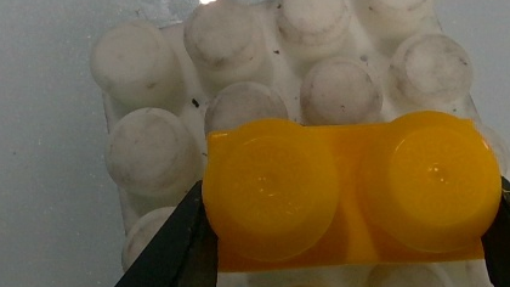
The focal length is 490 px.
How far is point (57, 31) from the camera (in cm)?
18.8
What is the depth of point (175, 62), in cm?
15.6
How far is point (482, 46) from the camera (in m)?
0.19
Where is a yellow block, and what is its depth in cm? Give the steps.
Position in the image: (402, 191)
Edge pixels: (204, 198), (500, 182)
Span in pixels = √((500 − 204)² + (198 − 182)²) = 296 px
True span ≈ 5.2 cm
Depth = focal length × true span ÷ span in pixels = 490 × 5.2 ÷ 296 = 8.6 cm
